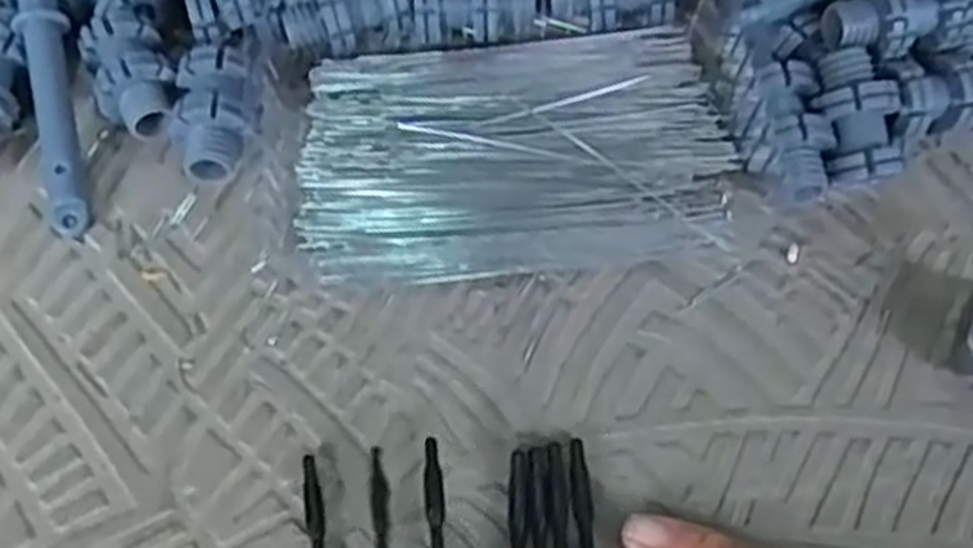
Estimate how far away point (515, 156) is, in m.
0.295
